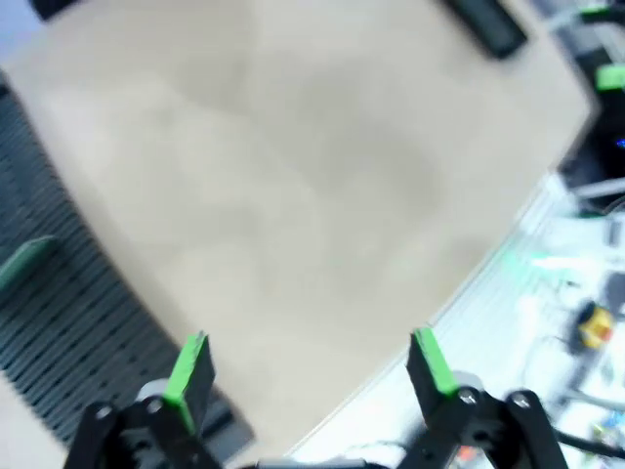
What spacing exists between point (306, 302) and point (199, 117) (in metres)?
0.226

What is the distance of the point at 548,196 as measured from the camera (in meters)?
0.694

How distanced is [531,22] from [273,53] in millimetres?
606

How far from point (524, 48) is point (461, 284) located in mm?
489

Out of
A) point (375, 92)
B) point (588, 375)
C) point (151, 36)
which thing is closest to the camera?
point (151, 36)

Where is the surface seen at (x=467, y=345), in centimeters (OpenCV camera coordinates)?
(29.4, 20.0, 60.6)

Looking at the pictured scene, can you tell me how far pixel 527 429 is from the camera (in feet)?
0.241

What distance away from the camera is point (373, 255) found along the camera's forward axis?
15.50 inches

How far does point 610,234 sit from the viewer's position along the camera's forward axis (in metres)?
0.507

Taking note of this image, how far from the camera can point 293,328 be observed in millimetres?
359

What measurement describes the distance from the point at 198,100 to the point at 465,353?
23.92 inches

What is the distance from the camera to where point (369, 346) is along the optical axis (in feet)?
1.258

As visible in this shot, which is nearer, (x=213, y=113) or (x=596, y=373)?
(x=213, y=113)

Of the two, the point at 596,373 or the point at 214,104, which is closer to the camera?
the point at 214,104

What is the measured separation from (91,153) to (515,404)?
391mm

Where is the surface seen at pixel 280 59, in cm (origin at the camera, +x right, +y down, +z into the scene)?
(-3.7, -21.3, 37.9)

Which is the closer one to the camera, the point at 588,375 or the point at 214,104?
the point at 214,104

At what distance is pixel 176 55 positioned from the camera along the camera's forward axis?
0.344m

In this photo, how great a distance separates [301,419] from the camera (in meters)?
0.353

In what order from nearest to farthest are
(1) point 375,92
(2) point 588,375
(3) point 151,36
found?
(3) point 151,36
(1) point 375,92
(2) point 588,375

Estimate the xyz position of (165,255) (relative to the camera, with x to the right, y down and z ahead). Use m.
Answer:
(-0.143, 0.015, 0.327)

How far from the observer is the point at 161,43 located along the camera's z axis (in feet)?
1.113

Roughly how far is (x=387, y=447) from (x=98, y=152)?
0.622m
